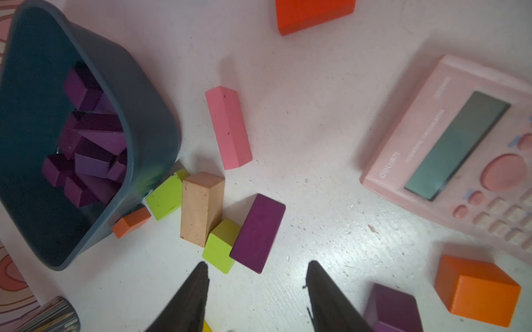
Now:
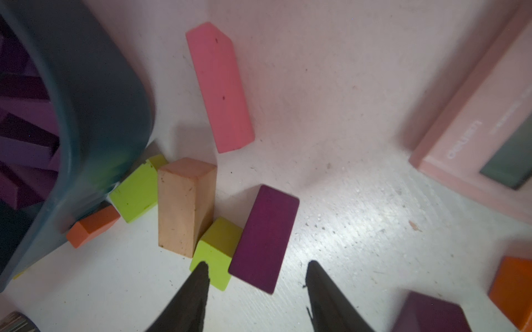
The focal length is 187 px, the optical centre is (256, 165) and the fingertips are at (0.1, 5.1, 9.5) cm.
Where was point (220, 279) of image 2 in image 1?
[224, 264]
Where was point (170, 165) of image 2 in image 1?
[191, 177]
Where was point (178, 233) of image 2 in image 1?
[195, 228]
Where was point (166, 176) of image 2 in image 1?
[188, 185]
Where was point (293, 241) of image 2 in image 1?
[281, 239]
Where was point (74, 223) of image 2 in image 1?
[120, 219]
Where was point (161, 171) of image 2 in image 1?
[185, 181]
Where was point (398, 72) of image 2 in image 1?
[350, 115]
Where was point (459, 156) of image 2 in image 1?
[388, 176]
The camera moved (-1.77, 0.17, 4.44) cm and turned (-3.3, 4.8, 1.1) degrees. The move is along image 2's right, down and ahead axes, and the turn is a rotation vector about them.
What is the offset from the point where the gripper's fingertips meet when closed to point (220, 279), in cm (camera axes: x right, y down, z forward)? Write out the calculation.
Same point in image 1: (224, 264)
Lens distortion: small
Without the rotation = (224, 264) rotated by (3.3, -4.8, -1.1) degrees = (211, 253)
Shift in y = 253 - 279 = -26 px
Pixels from centre = 253 - 165 = 88 px
Depth = (focal length * move down - pixels from centre * move ahead) / shift = (187 * 0.17 - 88 * 4.44) / (-26) = (31.79 - 390.72) / (-26) = -358.93 / (-26) = 13.8 cm
Right of the camera: about -2.7 cm
Down from the camera: about 7.8 cm
Offset = (right, down, depth) - fingertips = (-2.7, 7.8, 13.8) - (0.1, 5.1, 9.5) = (-2.8, 2.7, 4.3) cm
Between the fingers? no
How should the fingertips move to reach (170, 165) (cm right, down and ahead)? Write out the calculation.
Same point in image 1: (191, 177)
Lens distortion: small
Without the rotation = (191, 177) rotated by (3.3, -4.8, -1.1) degrees = (173, 168)
Shift in x = 173 - 170 = 3 px, too small to triangulate
Estimated depth: about 12.9 cm
Right of the camera = (x - centre x) * depth / focal length = (170 - 256) * 12.9 / 187 = -5.9 cm
Down from the camera = (y - centre y) * depth / focal length = (165 - 165) * 12.9 / 187 = 0.0 cm
Offset = (right, down, depth) - fingertips = (-5.9, 0.0, 12.9) - (0.1, 5.1, 9.5) = (-6.0, -5.1, 3.4) cm
Between the fingers? no
